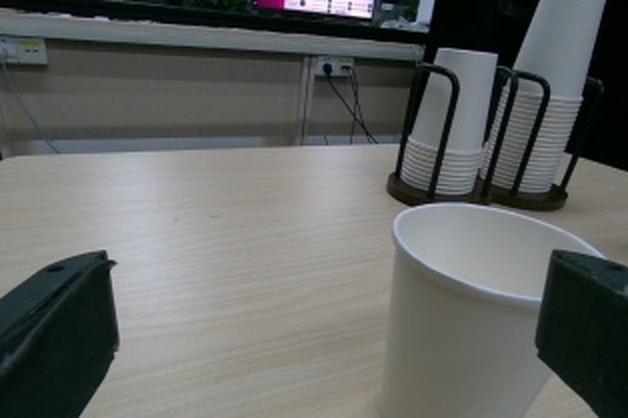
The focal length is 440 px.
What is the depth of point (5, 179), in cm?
40.0
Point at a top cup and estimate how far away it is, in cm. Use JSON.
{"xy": [555, 53], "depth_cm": 40.8}
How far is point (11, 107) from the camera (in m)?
1.448
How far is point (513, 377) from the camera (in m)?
0.143
